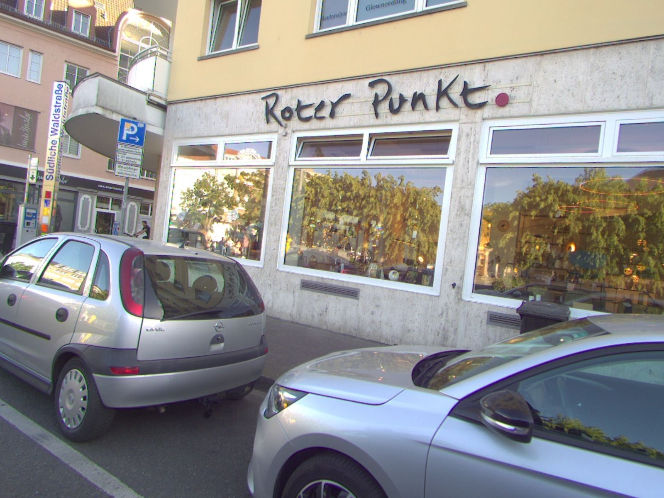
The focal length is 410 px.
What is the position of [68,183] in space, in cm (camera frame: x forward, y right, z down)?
(2391, -1481, -352)

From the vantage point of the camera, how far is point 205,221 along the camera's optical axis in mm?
10004

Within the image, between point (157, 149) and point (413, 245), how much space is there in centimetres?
1560

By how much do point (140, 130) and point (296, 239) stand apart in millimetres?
3351

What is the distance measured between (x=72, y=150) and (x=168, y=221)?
61.3 feet

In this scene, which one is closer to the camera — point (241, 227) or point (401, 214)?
point (241, 227)

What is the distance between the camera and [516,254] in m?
10.8

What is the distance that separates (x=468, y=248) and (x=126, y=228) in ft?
80.7

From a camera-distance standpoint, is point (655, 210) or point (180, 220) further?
point (655, 210)

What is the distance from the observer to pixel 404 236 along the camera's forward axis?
1272 cm

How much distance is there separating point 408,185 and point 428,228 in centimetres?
1084

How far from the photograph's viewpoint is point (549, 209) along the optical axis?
13.9m

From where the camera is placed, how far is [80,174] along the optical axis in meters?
24.3

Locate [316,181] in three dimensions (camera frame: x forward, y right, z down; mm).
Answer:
(15992, -570, -2510)

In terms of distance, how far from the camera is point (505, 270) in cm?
1074

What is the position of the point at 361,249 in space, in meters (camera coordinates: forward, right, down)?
(21.78, 1.61, 0.04)

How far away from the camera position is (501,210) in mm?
10916

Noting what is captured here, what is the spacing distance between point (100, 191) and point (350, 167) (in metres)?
22.5

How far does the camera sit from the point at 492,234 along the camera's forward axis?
35.8 feet

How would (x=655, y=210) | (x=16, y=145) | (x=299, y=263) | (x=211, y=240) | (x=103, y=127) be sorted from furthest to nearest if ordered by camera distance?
(x=16, y=145) > (x=655, y=210) > (x=103, y=127) > (x=211, y=240) > (x=299, y=263)

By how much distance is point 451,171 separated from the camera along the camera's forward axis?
20.5 feet

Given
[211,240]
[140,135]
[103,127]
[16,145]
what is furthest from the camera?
[16,145]

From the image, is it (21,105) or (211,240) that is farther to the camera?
(21,105)
